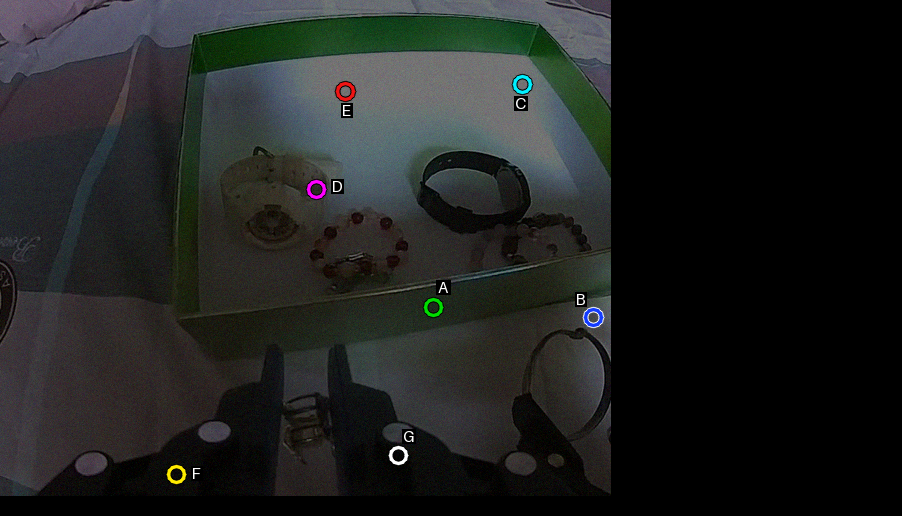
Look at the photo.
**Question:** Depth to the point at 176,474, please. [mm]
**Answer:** 62 mm

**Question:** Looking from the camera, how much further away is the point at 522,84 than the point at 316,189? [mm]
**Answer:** 63 mm

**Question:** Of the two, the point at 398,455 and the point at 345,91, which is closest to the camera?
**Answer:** The point at 398,455

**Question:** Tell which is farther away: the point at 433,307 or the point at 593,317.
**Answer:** The point at 593,317

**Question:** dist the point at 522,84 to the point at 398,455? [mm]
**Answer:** 342 mm

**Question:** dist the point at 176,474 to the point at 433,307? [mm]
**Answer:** 139 mm

